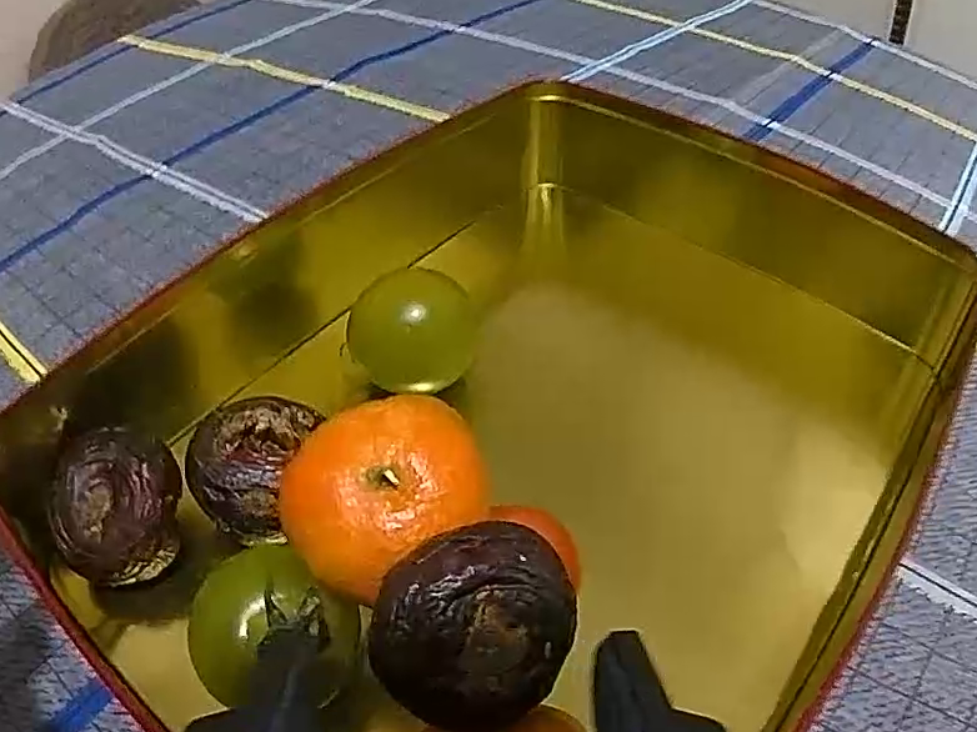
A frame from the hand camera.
Prompt: Sorting by position in the frame with the lowest in the image listed first, which of the green fruit at column 411, row 330 or the dark wrinkled fruit at column 474, row 617 comes first?
Response: the dark wrinkled fruit

Prompt: Were both items moved onto the same ray from the camera without changing their distances, which would be the occluder, the dark wrinkled fruit at column 474, row 617 or the green fruit at column 411, row 330?
Response: the dark wrinkled fruit

Prompt: Would the green fruit at column 411, row 330 have a bigger row number than the dark wrinkled fruit at column 474, row 617 in an image array where row 0 is the top?
Response: no

